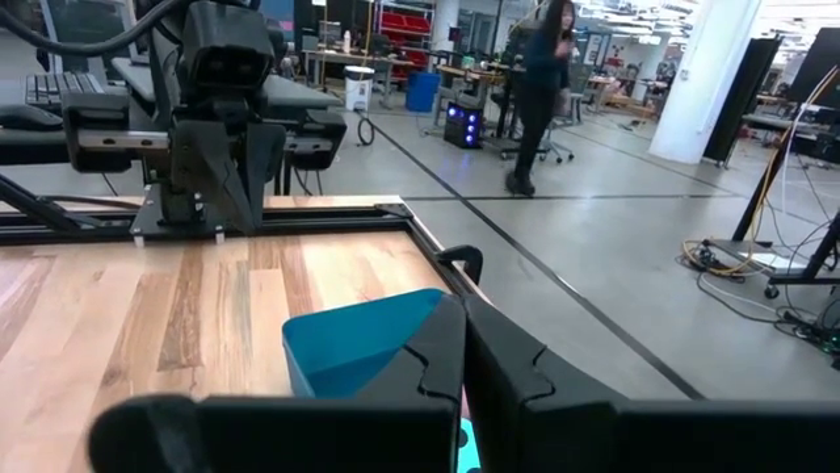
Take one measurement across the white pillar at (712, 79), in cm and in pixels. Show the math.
Real span ≈ 56.8 cm
Opposite edges: (680, 68), (730, 86)
Span in pixels = √((730 − 680)² + (86 − 68)²) = 53 px
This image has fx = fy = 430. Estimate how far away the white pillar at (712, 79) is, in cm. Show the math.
Depth = focal length × real span ÷ span in pixels = 430 × 56.8 ÷ 53 = 460.8 cm
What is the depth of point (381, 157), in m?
4.17
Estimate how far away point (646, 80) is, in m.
5.54
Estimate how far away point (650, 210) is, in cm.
376.2
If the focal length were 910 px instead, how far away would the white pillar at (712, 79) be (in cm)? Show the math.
Depth = focal length × real span ÷ span in pixels = 910 × 56.8 ÷ 53 = 975.2 cm
